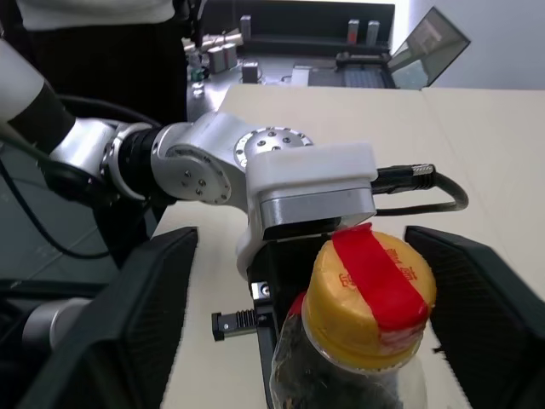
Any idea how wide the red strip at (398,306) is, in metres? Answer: 0.010
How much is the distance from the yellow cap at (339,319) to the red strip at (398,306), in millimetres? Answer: 13
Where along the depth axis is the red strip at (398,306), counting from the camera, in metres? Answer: 0.069
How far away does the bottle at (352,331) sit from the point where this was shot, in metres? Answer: 0.073
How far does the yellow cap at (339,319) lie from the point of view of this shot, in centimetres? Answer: 7.4
